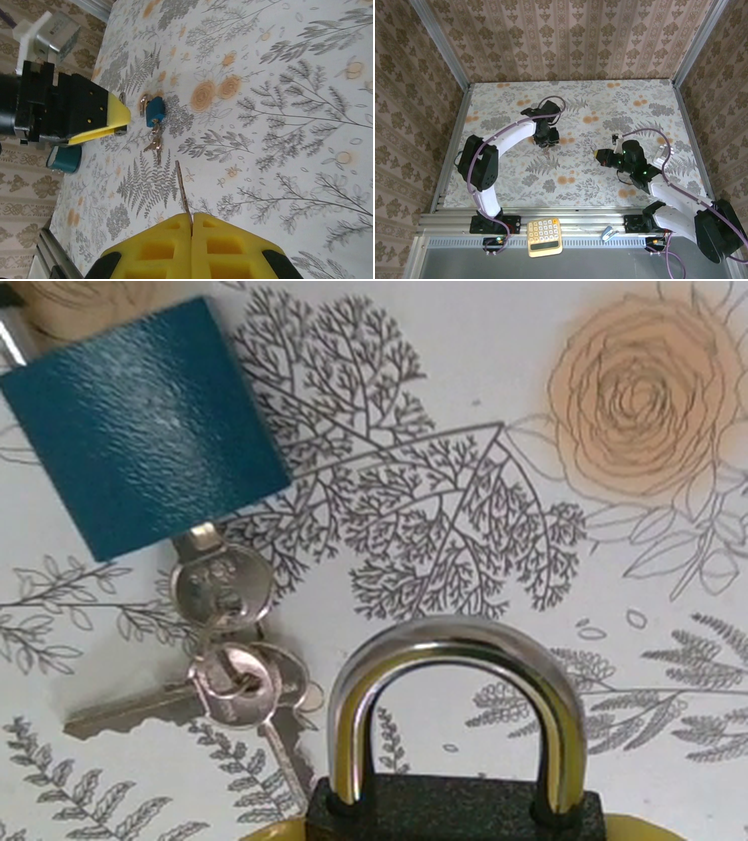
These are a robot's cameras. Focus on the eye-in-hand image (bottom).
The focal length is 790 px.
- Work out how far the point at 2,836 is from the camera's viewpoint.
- 6.6 inches
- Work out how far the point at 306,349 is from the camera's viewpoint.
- 5.7 inches
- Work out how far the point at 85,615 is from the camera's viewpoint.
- 6.1 inches
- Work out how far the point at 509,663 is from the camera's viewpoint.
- 3.1 inches
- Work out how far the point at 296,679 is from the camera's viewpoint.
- 6.3 inches
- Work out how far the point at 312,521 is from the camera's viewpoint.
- 6.0 inches
